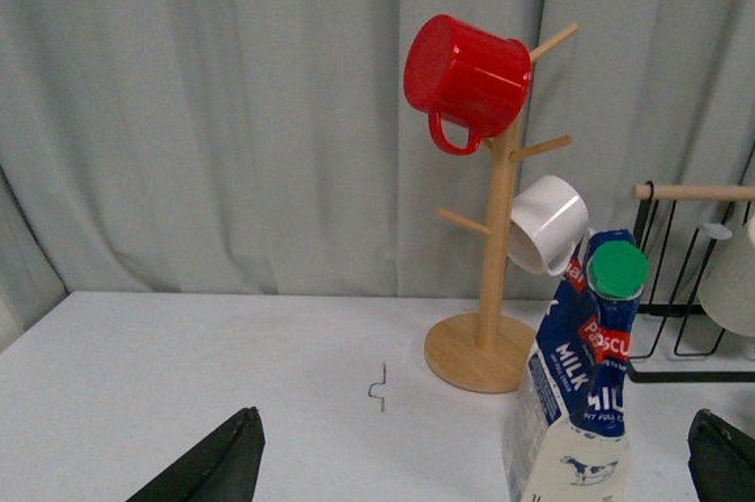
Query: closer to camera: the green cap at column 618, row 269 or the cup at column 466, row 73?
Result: green cap
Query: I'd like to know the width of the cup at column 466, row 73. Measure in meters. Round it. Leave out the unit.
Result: 0.09
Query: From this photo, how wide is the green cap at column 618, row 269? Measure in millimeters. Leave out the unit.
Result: 30
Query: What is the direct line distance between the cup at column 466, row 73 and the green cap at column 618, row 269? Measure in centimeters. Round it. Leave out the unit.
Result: 17
